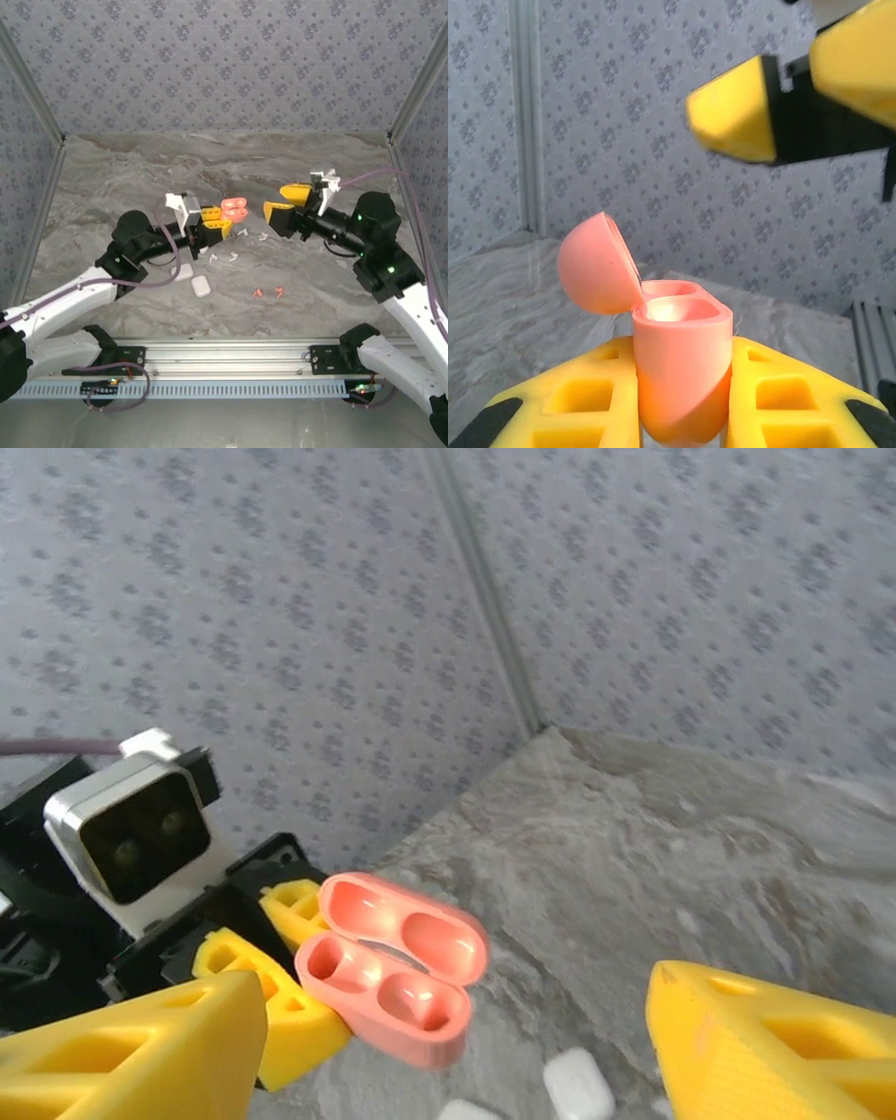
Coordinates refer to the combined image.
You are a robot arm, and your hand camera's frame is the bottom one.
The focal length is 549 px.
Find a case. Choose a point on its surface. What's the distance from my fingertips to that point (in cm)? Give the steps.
Where the fingertips would meet: pixel (455, 991), depth ≈ 9.3 cm
Case: pixel (389, 986), depth ≈ 17.0 cm
Forward = object depth − fingertip depth = 17.0 − 9.3 = 7.7 cm
Right of the fingertips ≈ -2.0 cm
Down from the fingertips ≈ 2.8 cm
Distance = √(forward² + right² + down²) = √(7.7² + (-2.0)² + 2.8²) = 8.4 cm
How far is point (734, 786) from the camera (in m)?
0.658
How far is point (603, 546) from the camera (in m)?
0.698
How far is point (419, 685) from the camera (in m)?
0.888
